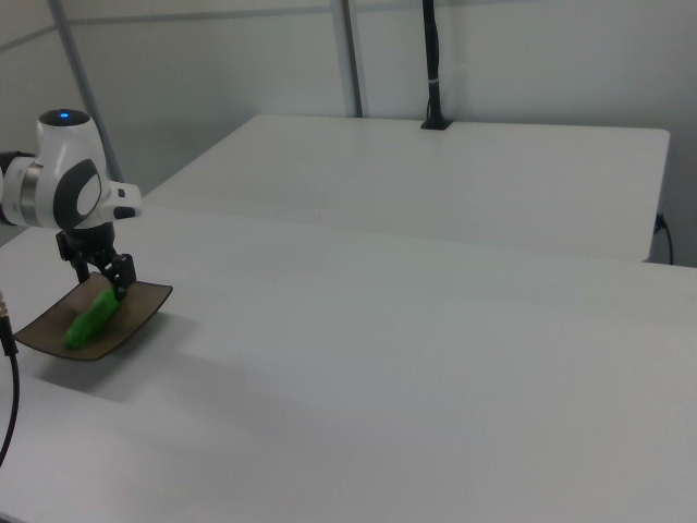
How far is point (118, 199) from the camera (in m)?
1.052
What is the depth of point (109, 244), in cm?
110.0
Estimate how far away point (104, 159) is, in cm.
101.1
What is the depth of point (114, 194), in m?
1.058
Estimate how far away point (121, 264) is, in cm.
109.8
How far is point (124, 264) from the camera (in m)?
1.106
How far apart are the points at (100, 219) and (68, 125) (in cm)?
17.0
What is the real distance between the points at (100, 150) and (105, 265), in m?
0.219
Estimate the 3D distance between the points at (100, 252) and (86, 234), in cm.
5.2
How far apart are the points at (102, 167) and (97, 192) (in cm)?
5.7
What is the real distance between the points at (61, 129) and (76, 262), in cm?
29.3
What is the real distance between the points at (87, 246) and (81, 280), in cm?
13.9
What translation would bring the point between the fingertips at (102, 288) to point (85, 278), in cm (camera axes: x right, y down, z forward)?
-3.5, -1.7, 0.8
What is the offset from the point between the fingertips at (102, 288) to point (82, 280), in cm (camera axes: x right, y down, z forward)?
-3.8, -1.4, 0.2
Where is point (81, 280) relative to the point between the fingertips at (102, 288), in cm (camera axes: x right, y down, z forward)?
-3.9, -1.4, -0.1
